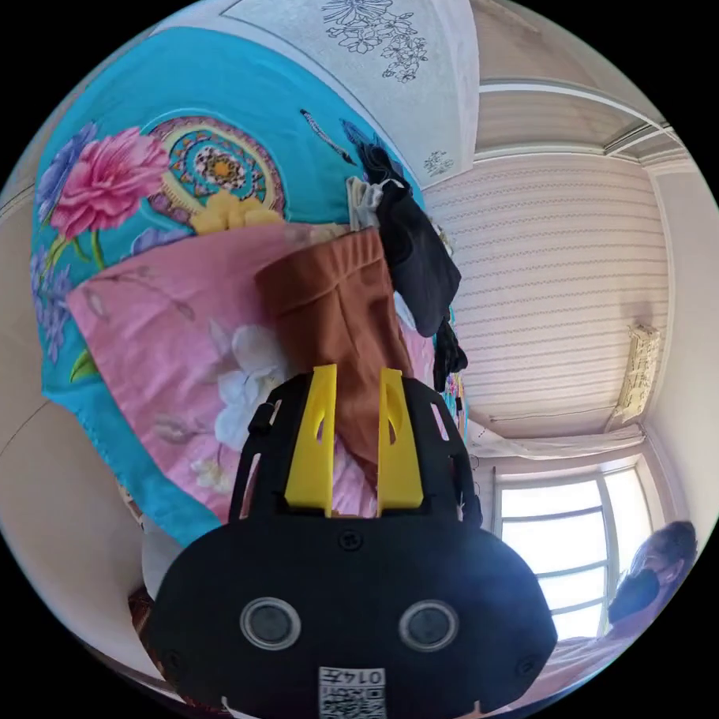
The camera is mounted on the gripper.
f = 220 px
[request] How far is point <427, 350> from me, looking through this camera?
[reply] Somewhere near 821 millimeters.
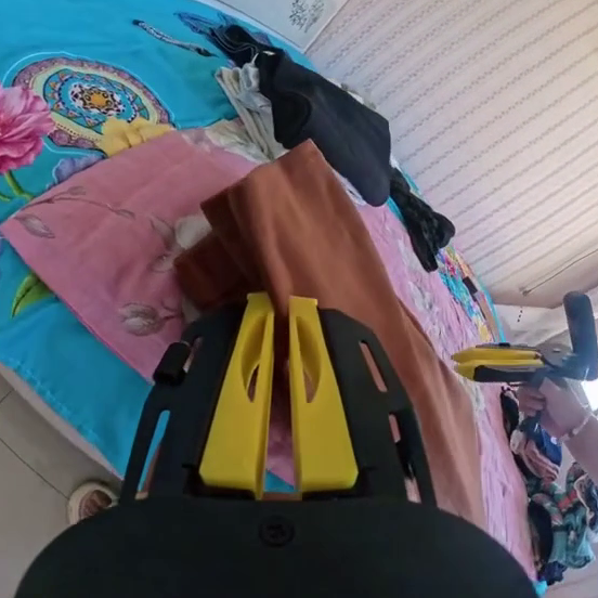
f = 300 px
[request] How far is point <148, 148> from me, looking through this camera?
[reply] Somewhere near 284 millimeters.
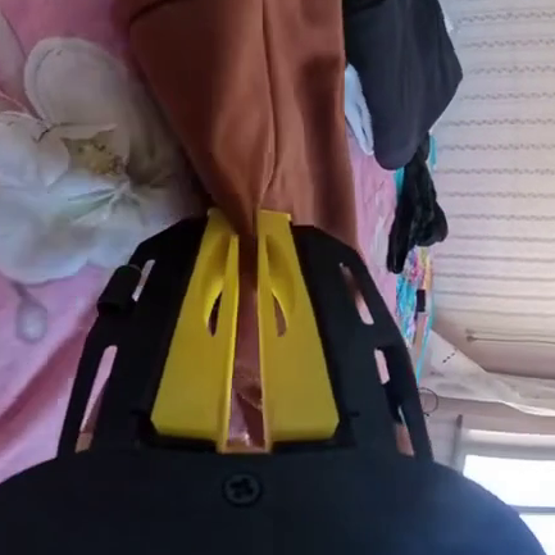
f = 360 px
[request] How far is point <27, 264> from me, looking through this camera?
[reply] Somewhere near 142 millimeters.
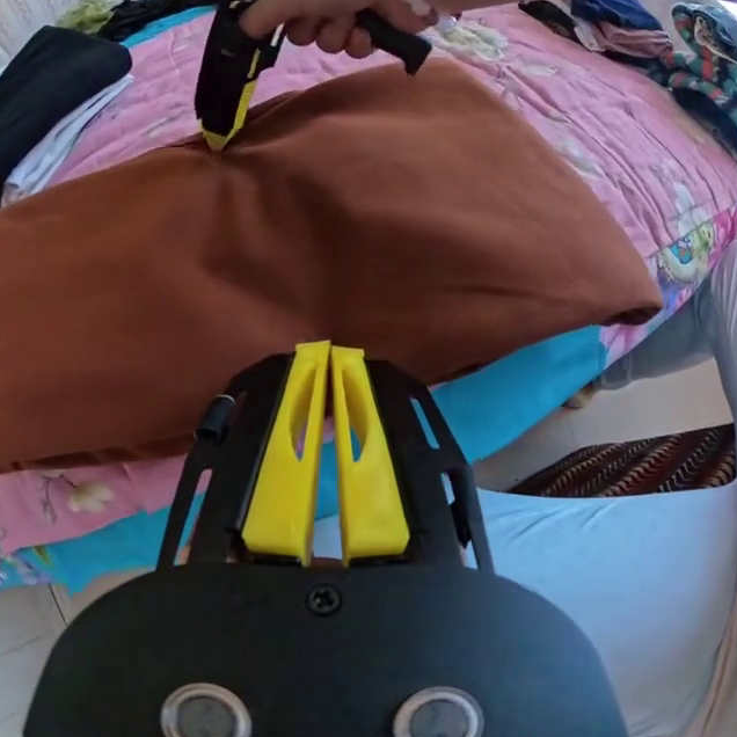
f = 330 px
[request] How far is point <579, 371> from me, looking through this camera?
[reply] Somewhere near 316 millimeters.
